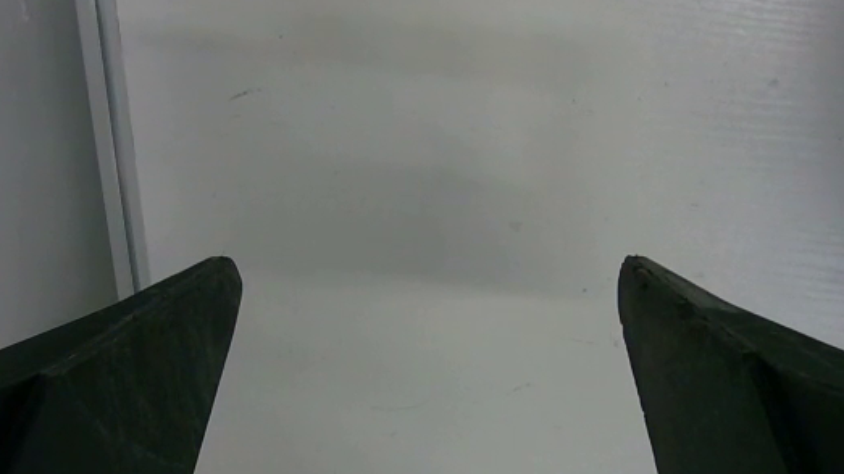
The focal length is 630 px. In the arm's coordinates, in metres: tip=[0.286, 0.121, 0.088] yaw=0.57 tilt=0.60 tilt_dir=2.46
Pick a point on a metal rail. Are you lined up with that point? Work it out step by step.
Metal rail: pixel (97, 47)
Going straight down, the gripper lands at: (484, 171)
Offset right in the image ≈ -0.169 m
Offset up in the image ≈ 0.043 m
Image right, in the arm's axes = (cos(yaw), sin(yaw)) = (cos(0.57), sin(0.57)) = (0.842, 0.540)
Image up, in the arm's axes = (-sin(yaw), cos(yaw)) = (-0.540, 0.842)
Move = offset right × image right + offset up × image up = -0.169 × (0.842, 0.540) + 0.043 × (-0.540, 0.842) = (-0.166, -0.055) m
Target = tip + move = (0.286, 0.121) + (-0.166, -0.055) = (0.120, 0.066) m
Length of the move = √((-0.166)² + (-0.055)²) = 0.175 m
Lined up (within 0.02 m)? 0.175 ≥ 0.02, so no
